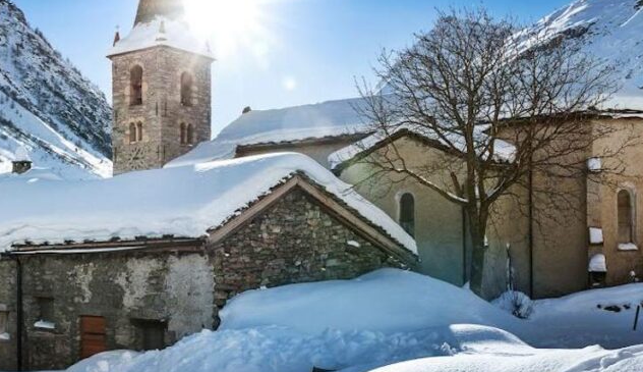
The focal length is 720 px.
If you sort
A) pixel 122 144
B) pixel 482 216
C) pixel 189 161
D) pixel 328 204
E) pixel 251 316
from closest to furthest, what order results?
pixel 251 316 → pixel 328 204 → pixel 482 216 → pixel 189 161 → pixel 122 144

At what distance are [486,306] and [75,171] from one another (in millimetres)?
45084

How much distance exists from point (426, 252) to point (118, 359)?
10.9 m

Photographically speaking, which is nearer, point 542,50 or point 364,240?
point 364,240

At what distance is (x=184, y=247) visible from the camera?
13.4 metres

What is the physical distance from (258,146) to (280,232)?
12718 millimetres

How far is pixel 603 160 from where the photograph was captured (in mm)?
21994

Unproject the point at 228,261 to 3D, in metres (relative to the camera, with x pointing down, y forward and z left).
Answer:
(1.43, 13.85, 1.75)

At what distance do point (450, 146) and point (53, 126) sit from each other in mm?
71803

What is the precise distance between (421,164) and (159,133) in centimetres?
1626

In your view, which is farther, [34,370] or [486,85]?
[486,85]

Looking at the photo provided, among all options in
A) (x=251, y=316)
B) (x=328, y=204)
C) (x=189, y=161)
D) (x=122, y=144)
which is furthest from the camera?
(x=122, y=144)

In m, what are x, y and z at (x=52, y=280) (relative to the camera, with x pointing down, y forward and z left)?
(1.92, 15.09, 5.41)

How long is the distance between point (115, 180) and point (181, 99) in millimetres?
17779

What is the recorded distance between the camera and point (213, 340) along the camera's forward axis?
1203 centimetres

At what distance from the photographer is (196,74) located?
117ft

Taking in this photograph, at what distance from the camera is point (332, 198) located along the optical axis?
15.6m

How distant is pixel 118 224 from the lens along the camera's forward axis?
1423 cm

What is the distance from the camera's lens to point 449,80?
66.2 feet

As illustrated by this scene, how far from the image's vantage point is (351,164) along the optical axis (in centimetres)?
2197

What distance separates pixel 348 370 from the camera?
9.35 metres

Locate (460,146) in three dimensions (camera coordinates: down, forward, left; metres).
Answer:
(-1.18, 21.05, -4.14)
